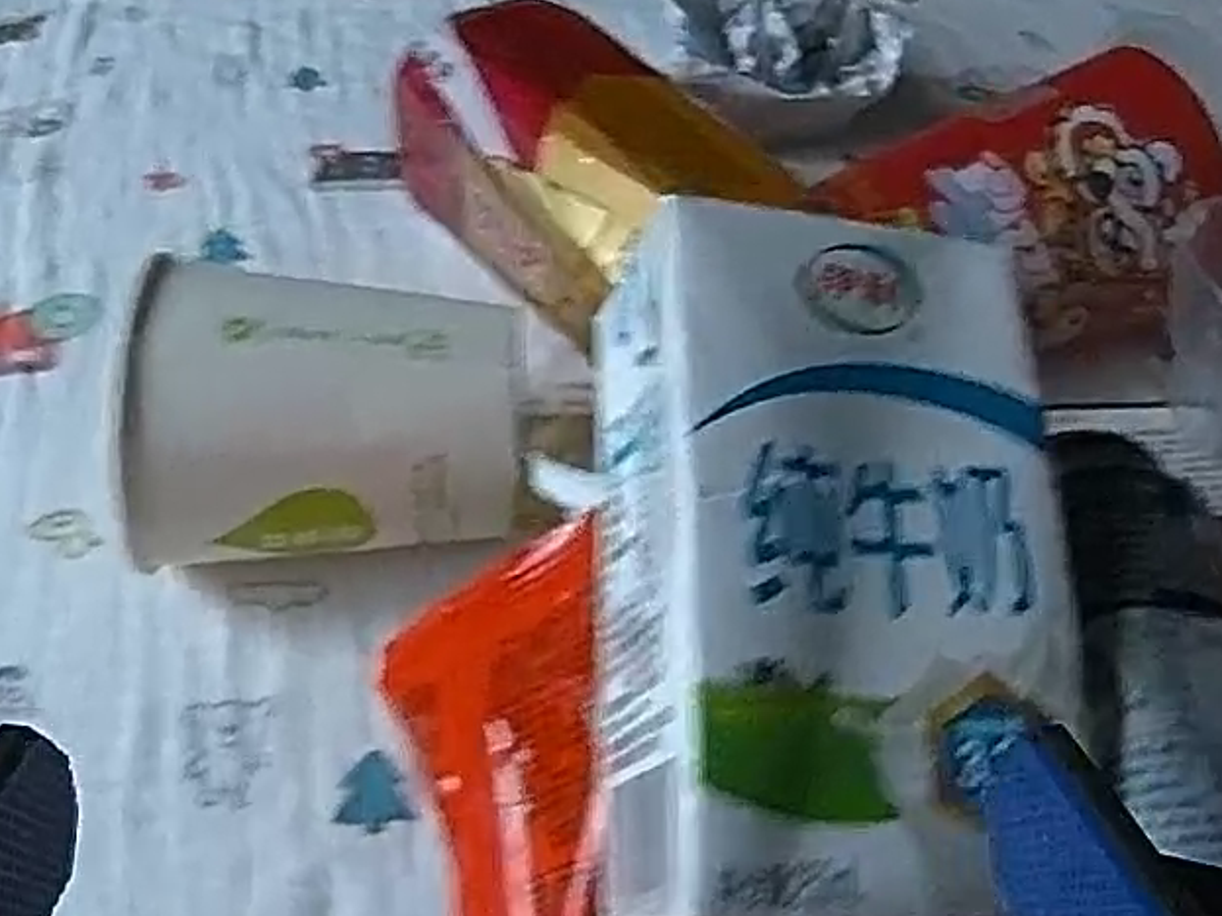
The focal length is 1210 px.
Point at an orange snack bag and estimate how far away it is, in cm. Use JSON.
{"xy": [497, 675], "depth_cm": 21.5}
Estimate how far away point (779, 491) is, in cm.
16.3
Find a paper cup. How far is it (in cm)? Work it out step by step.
Location: (279, 418)
Edges: (112, 413), (518, 413)
Apparent size = 518 - 112 = 406 px
Real size ≈ 8.4 cm
Depth = focal length · real size / apparent size = 1210 · 8.4 / 406 = 25.0 cm
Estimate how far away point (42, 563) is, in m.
0.280
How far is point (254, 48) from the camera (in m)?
0.458
